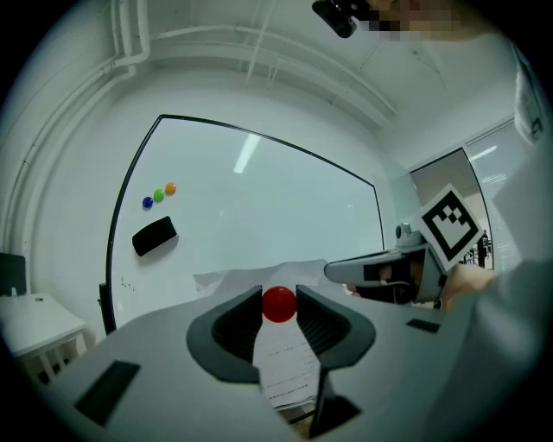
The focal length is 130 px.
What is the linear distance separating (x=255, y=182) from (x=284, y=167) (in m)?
0.14

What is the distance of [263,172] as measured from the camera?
0.41 metres

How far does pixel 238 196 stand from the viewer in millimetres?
354

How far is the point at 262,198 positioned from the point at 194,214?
192 millimetres

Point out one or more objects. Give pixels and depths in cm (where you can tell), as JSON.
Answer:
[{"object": "red ball", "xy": [278, 305], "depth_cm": 8.7}, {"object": "printed sheet", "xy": [285, 365]}]

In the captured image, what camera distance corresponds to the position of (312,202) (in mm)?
470

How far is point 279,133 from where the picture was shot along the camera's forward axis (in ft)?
3.00

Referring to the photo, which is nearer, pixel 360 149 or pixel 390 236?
pixel 390 236

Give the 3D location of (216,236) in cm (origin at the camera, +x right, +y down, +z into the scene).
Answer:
(-15.4, 3.9, 30.9)

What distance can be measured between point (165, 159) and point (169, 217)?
0.18 m

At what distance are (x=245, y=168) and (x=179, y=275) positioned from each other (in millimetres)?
346

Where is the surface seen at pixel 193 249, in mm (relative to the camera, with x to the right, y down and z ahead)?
(-201, 68, 279)

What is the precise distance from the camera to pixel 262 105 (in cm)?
93.4

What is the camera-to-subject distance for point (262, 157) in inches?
16.42

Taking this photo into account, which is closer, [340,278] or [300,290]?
[300,290]

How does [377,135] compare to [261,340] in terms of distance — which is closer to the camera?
[261,340]

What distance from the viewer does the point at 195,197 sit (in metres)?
0.30

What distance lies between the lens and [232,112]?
31.06 inches
